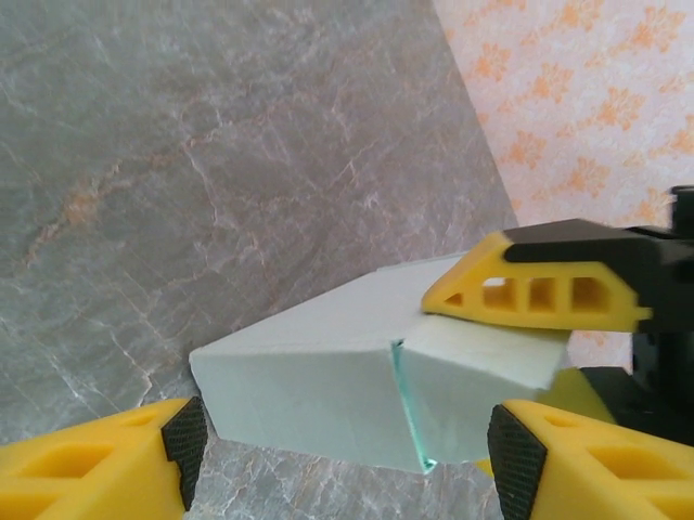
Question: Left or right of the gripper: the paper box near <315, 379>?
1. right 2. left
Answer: 2

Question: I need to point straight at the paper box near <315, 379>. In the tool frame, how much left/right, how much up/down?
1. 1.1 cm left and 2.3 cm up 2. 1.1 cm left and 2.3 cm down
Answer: 2

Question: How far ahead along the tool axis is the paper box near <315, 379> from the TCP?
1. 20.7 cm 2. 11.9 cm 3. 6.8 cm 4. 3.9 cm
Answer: 4

